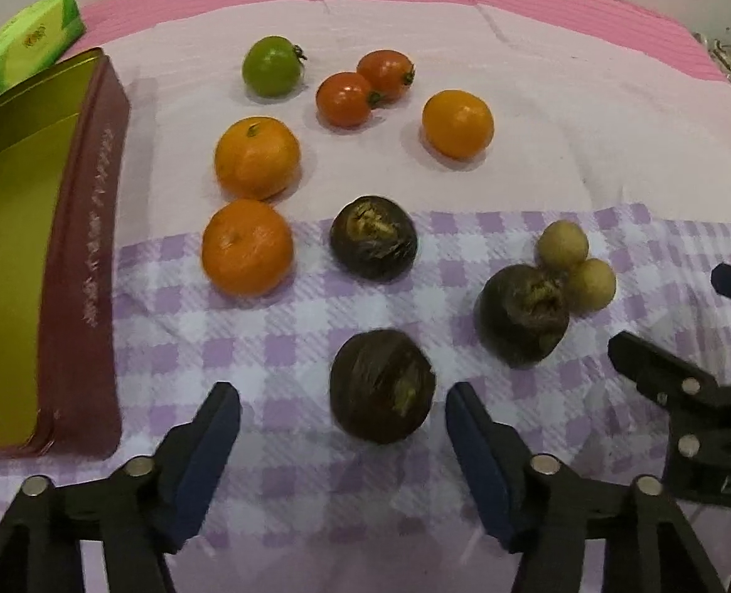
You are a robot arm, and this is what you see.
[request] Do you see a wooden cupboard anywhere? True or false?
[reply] false
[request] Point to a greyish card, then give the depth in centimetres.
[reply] I'd need a view that shows the greyish card, and this one doesn't.
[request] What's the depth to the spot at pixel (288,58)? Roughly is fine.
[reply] 19 cm
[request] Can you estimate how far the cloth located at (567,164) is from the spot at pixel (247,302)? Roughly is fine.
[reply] 20 cm
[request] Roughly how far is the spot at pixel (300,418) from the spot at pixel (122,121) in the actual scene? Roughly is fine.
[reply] 21 cm
